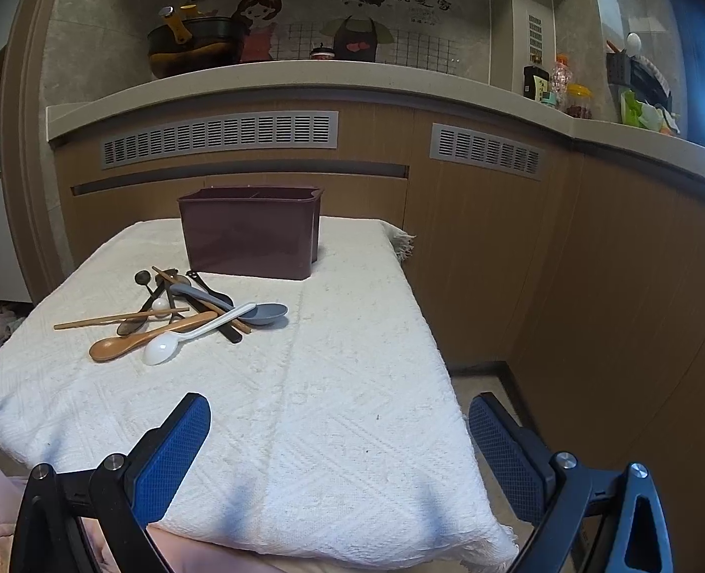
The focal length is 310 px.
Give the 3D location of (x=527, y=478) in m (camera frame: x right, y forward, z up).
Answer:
(0.049, 0.062, -0.051)

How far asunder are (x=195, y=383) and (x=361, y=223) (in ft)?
1.557

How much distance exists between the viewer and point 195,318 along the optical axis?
0.286 m

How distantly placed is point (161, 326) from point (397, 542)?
0.984ft

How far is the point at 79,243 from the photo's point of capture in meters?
0.624

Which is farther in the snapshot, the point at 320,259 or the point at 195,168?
the point at 195,168

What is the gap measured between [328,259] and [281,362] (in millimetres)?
224

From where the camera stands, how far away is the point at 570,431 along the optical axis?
550 mm

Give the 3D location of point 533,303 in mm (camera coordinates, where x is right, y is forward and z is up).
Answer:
(518, 775, -41)

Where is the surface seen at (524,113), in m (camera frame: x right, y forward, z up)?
(0.381, 0.522, 0.384)

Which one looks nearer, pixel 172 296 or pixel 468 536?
pixel 468 536

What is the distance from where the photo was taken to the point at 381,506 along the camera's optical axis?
0.495 feet

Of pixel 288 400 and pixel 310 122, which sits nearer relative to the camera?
pixel 288 400

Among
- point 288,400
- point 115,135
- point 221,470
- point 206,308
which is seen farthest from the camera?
point 115,135

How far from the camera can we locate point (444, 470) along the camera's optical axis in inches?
6.88

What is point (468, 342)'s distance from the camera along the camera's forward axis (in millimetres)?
843

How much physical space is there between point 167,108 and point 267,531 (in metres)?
0.745

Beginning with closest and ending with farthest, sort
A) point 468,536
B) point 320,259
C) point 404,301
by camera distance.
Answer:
point 468,536
point 404,301
point 320,259

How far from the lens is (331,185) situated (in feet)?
2.040

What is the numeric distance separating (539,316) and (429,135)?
566 mm

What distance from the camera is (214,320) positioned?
0.944 feet

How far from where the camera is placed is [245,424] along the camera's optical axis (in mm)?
195

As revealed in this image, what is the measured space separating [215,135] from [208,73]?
5.58 inches
